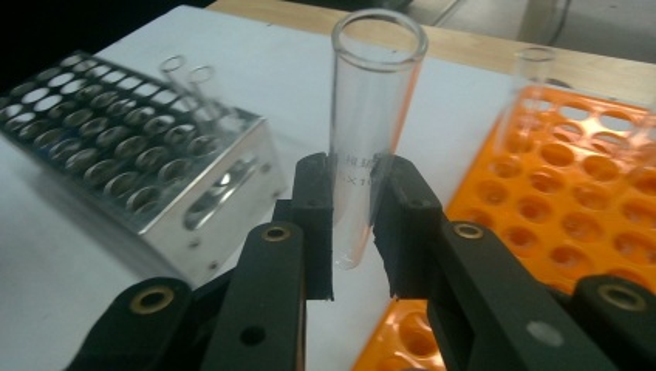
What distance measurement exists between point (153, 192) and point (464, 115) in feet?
0.841

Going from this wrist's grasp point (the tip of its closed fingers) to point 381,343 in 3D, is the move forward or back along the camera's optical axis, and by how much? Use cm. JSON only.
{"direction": "forward", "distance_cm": 3.5}

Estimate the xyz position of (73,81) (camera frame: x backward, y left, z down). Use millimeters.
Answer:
(-282, 215, -88)

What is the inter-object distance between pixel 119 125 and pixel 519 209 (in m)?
0.259

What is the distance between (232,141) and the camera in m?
0.209

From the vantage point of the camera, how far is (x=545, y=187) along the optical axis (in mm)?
187

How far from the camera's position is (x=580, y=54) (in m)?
0.364

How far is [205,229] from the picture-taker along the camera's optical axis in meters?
0.211

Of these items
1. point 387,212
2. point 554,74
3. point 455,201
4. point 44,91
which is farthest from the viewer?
point 554,74

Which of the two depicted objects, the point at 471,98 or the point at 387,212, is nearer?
the point at 387,212

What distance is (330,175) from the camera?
87 mm

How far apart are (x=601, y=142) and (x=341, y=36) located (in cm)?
21.2

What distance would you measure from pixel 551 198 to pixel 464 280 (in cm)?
15.4

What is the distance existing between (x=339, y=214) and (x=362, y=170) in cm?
1.8

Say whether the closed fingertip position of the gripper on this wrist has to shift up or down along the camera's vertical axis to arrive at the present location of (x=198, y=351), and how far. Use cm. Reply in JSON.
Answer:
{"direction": "down", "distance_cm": 2.3}

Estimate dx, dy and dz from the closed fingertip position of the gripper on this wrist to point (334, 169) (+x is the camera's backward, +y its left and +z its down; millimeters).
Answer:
(30, 7, -10)

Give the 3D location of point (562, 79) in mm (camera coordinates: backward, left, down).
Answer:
(-342, -241, -109)

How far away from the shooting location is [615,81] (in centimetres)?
33.1

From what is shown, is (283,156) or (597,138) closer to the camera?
(597,138)

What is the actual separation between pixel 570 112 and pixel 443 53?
8.29 inches

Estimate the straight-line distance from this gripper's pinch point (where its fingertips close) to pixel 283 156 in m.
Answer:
0.195

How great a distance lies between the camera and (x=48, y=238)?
0.899 feet

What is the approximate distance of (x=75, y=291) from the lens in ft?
0.786

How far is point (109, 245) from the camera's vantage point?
0.262 m

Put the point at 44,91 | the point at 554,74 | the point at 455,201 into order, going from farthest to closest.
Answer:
the point at 554,74 → the point at 44,91 → the point at 455,201

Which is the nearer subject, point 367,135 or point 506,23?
point 367,135

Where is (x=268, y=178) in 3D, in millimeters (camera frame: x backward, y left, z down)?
(-247, 43, -5)
